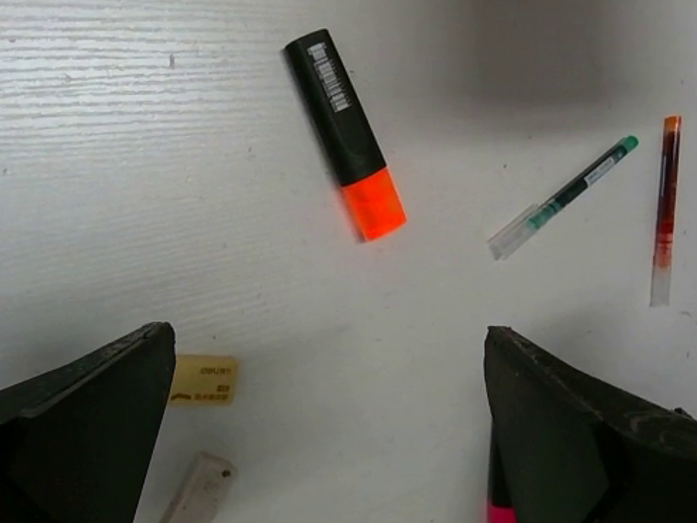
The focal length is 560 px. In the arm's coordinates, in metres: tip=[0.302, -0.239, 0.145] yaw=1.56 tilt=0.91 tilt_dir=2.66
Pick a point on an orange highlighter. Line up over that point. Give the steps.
Orange highlighter: at (326, 88)
Going straight down, the gripper lands at: (198, 284)
Gap right in the image: about 0.059 m
Gap up in the image: about 0.094 m
Image right, in the arm's axes = (cos(yaw), sin(yaw)) = (cos(1.56), sin(1.56)) = (0.011, 1.000)
Image up, in the arm's axes = (-sin(yaw), cos(yaw)) = (-1.000, 0.011)
Move = gap right * image right + gap up * image up = 0.059 * (0.011, 1.000) + 0.094 * (-1.000, 0.011) = (-0.093, 0.060) m
Goal = tip + move = (0.302, -0.239) + (-0.093, 0.060) = (0.209, -0.179) m
Length of the move = sqrt((-0.093)^2 + 0.060^2) = 0.111 m
Lined up before moving (within 0.02 m)? 0.111 >= 0.02, so no
